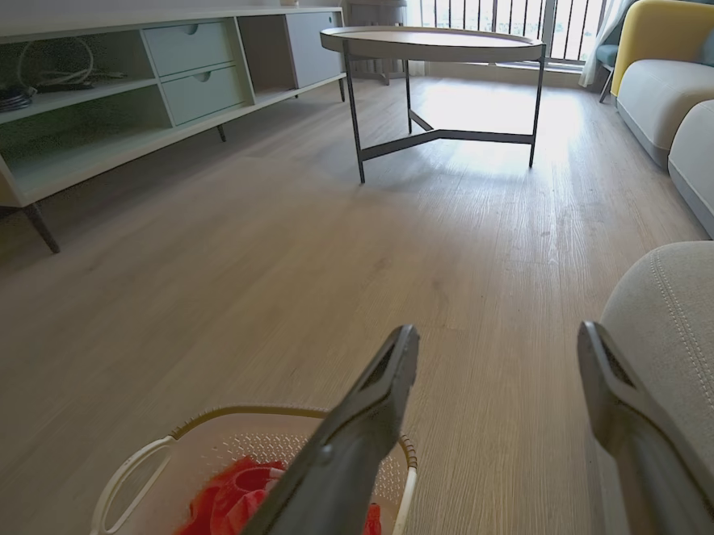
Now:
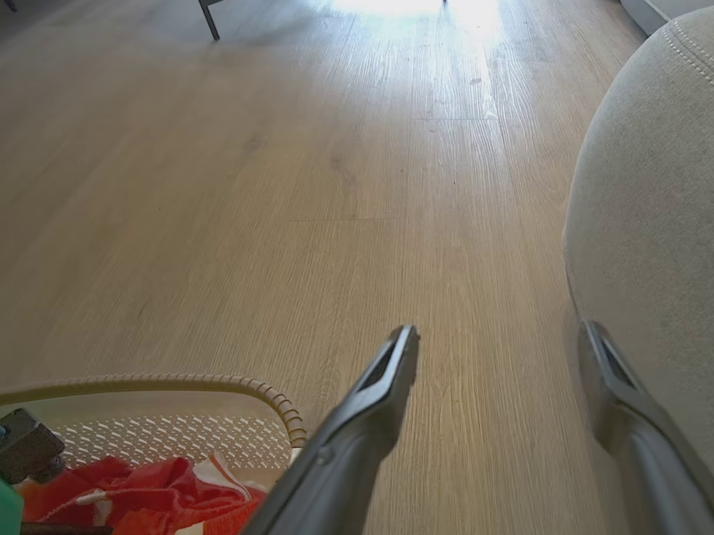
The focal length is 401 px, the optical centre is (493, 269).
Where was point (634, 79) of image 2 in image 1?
[628, 275]
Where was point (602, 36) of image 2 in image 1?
[652, 205]
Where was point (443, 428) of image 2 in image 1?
[486, 489]
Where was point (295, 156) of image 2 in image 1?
[407, 276]
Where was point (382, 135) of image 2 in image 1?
[470, 267]
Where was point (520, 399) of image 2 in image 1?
[545, 480]
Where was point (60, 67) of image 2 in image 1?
[254, 189]
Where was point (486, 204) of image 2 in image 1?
[540, 330]
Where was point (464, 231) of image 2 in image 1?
[520, 348]
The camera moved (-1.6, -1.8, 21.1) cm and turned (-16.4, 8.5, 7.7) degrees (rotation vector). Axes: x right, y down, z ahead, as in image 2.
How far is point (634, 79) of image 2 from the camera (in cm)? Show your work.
Match in image 1: (628, 275)
Lens distortion: small
Corrected for the turn = (628, 275) rotated by (16.4, -8.5, -7.7) degrees = (560, 145)
Parallax in x = 560 - 634 = -74 px
Pixels from centre = 560 - 493 = 67 px
Depth = (focal length * move right - pixels from centre * move ahead) / parallax = (401 * (-1.6) - 67 * 21.1) / (-74) = (-641.6 - 1413.7) / (-74) = -2055.3 / (-74) = 27.8 cm
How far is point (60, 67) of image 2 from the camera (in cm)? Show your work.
Match in image 1: (254, 189)
Lens distortion: too large to triangulate
Depth ~ 92.2 cm
